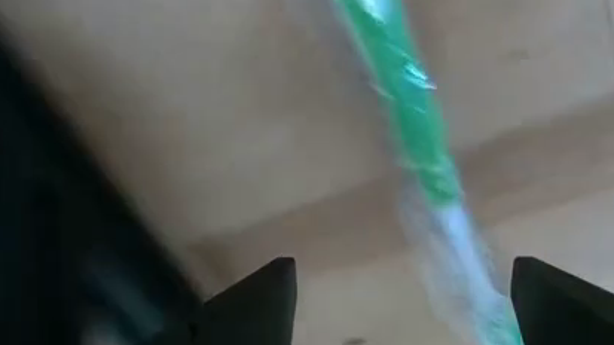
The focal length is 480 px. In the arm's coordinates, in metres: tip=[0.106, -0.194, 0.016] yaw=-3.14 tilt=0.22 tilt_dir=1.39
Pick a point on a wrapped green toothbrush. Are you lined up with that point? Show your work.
Wrapped green toothbrush: pixel (405, 125)
Going straight down, the gripper lands at: (398, 205)
Gap right in the picture ≈ 0.001 m
Gap up in the picture ≈ 0.024 m
Picture right, in the arm's axes = (cos(yaw), sin(yaw)) = (cos(-3.14), sin(-3.14)) = (-1.000, -0.002)
Picture up, in the arm's axes = (-sin(yaw), cos(yaw)) = (0.002, -1.000)
Move = gap right × picture right + gap up × picture up = 0.001 × (-1.000, -0.002) + 0.024 × (0.002, -1.000) = (-0.001, -0.024) m
Goal = tip + move = (0.106, -0.194) + (-0.001, -0.024) = (0.105, -0.218) m
Length of the move = √((-0.001)² + (-0.024)²) = 0.024 m
Lined up (within 0.02 m)? 0.024 ≥ 0.02, so no
